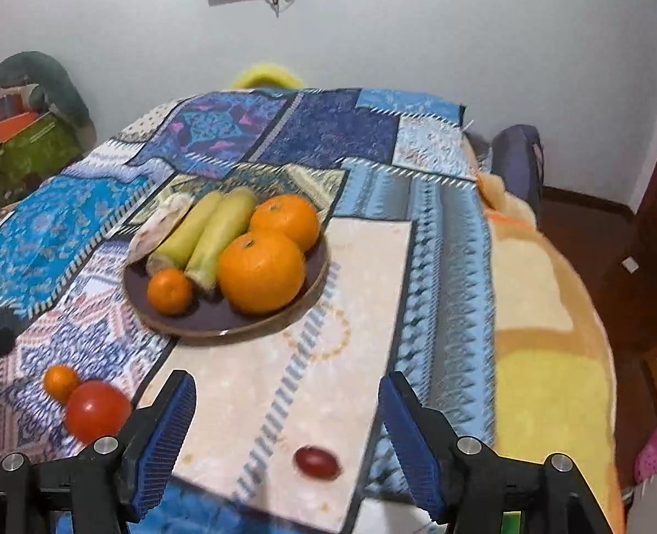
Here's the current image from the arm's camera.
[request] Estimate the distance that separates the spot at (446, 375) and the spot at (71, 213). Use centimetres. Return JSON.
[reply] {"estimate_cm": 46.4}
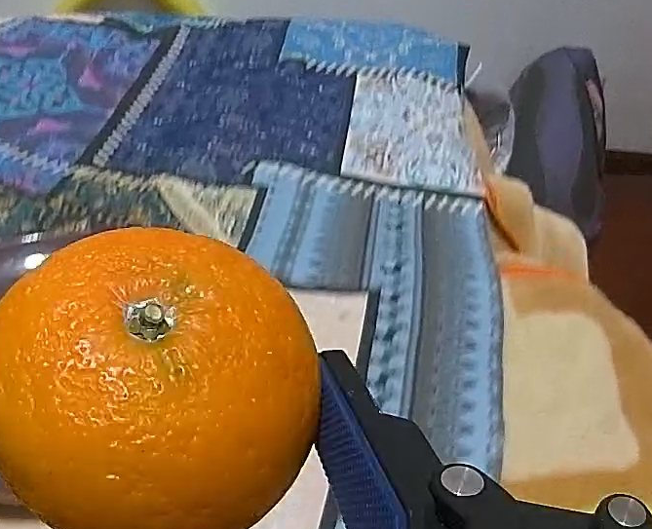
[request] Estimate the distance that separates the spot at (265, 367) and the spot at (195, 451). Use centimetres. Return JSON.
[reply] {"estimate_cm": 1.8}
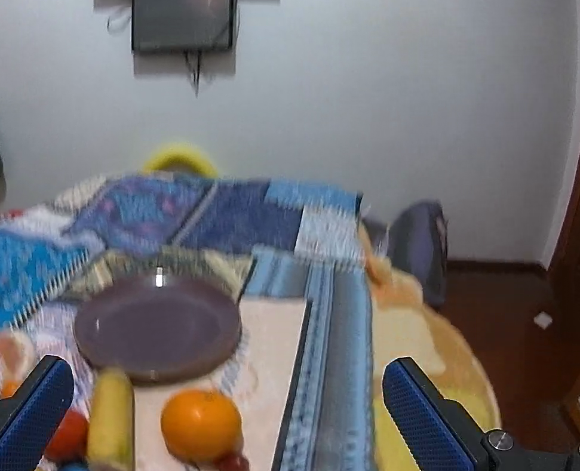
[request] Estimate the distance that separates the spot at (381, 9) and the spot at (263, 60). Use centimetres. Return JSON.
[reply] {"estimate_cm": 55.8}
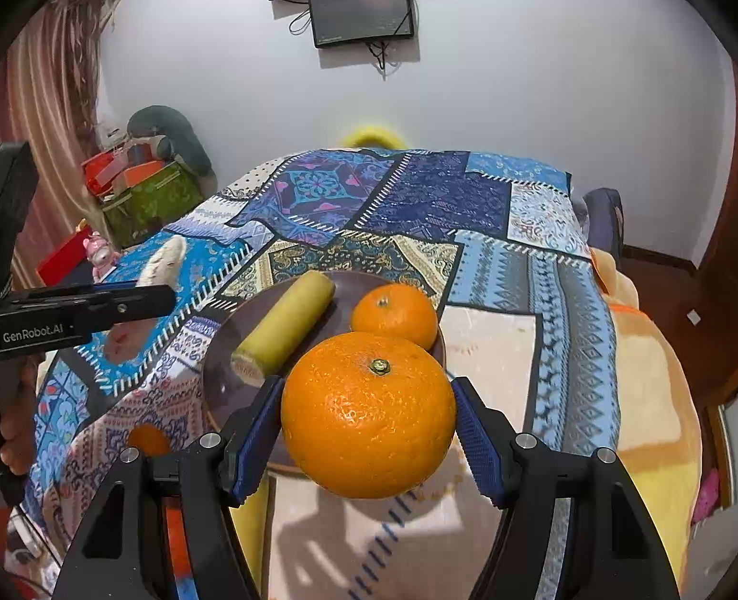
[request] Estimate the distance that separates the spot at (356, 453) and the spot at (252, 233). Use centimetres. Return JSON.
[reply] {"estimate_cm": 35.1}
